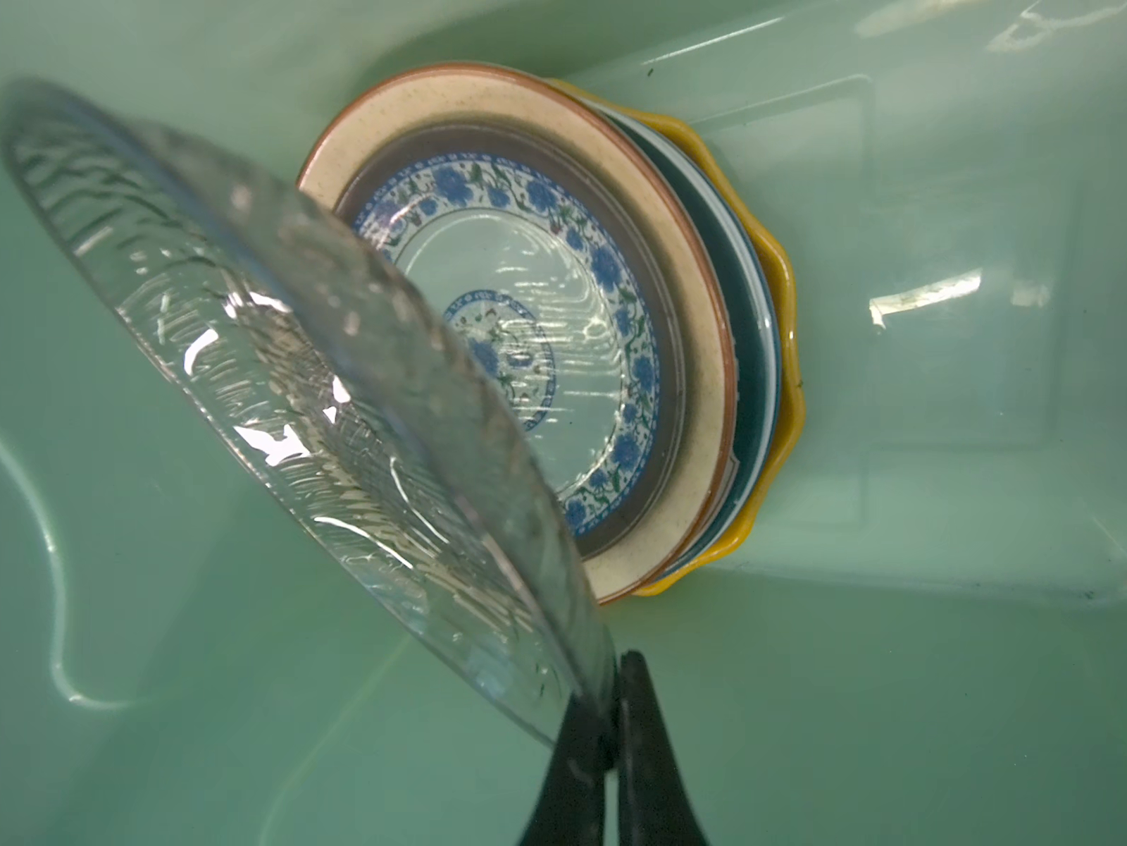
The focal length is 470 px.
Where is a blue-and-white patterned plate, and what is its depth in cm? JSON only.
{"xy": [520, 251], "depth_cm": 14.6}
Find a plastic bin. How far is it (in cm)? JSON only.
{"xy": [952, 662], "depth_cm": 16.1}
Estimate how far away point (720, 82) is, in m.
0.160
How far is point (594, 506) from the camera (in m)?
0.165
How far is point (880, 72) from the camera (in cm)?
14.5
